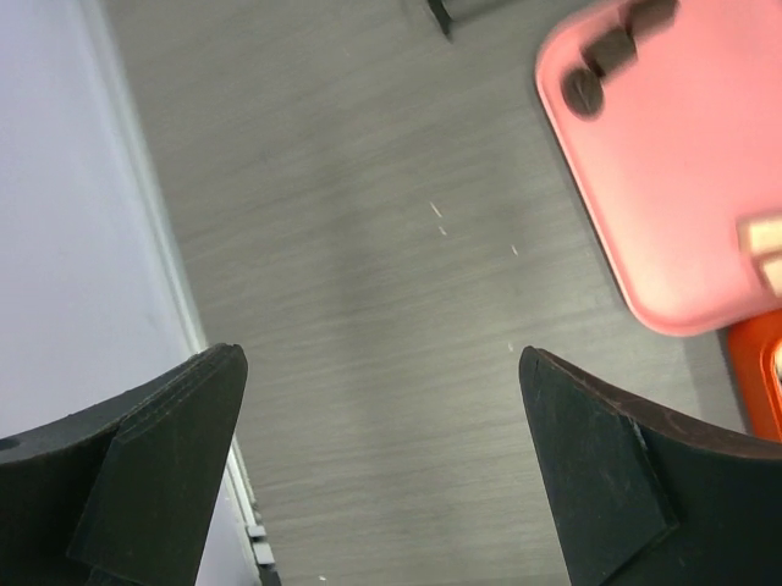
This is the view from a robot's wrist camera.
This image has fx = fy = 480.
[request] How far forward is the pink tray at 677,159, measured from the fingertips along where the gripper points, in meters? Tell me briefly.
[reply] Looking down the gripper's axis, the fingertips are behind the pink tray at 677,159 by 0.185m.
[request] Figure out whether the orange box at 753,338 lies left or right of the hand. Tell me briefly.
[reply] Aligning the TCP with the orange box at 753,338 requires a shift to the right.
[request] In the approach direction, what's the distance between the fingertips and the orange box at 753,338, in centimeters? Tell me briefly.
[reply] The axial distance from the jaws to the orange box at 753,338 is 7.7cm.
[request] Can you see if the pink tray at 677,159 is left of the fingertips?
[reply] no
